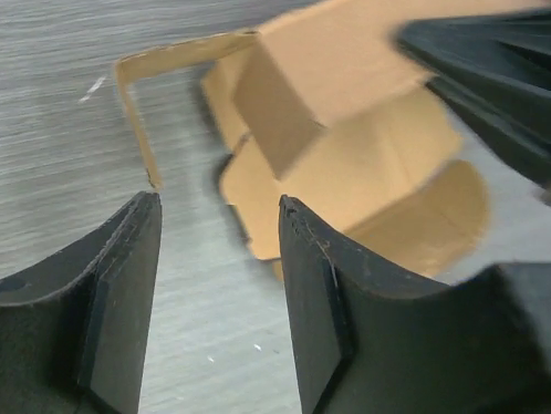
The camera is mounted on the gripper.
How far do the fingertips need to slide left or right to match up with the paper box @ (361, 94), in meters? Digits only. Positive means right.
+0.06
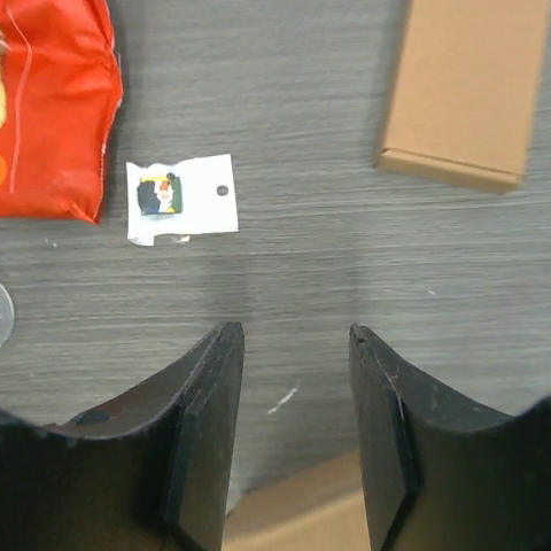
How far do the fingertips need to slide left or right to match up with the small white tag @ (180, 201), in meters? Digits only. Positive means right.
-0.07
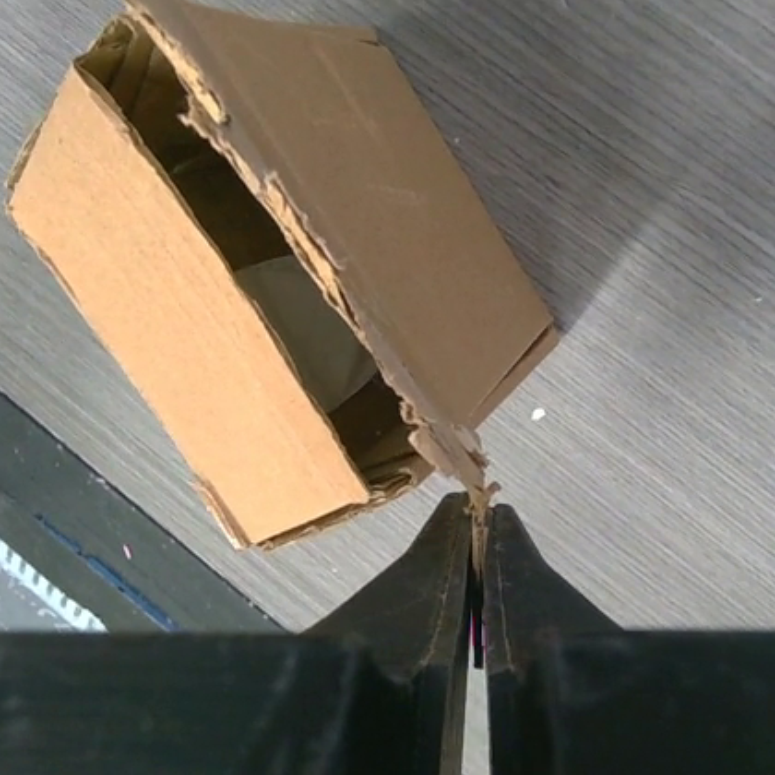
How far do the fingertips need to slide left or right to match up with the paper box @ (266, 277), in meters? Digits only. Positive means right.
-0.05
